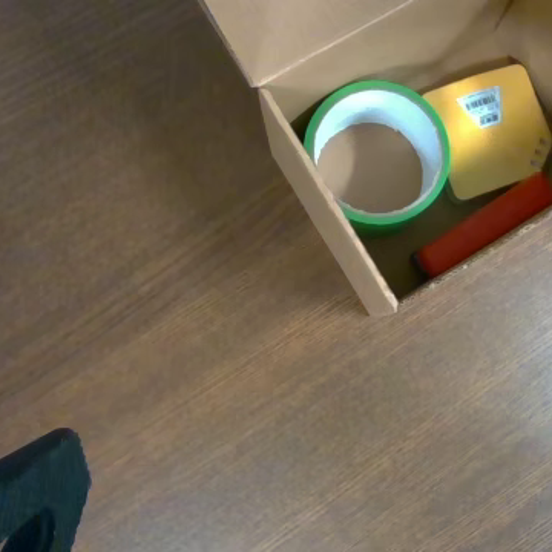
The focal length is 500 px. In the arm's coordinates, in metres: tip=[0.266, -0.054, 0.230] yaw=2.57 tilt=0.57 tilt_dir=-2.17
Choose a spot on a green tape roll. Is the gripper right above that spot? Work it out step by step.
Green tape roll: at (381, 101)
Where the gripper would land: (327, 366)
Gap right in the picture ≈ 0.032 m
Gap up in the picture ≈ 0.170 m
Picture right, in the arm's axes = (cos(yaw), sin(yaw)) = (cos(2.57), sin(2.57)) = (-0.841, 0.541)
Picture up, in the arm's axes = (-sin(yaw), cos(yaw)) = (-0.541, -0.841)
Move = gap right × picture right + gap up × picture up = 0.032 × (-0.841, 0.541) + 0.170 × (-0.541, -0.841) = (-0.119, -0.126) m
Goal = tip + move = (0.266, -0.054) + (-0.119, -0.126) = (0.147, -0.180) m
Length of the move = √((-0.119)² + (-0.126)²) = 0.173 m
Lined up (within 0.02 m)? 0.173 ≥ 0.02, so no
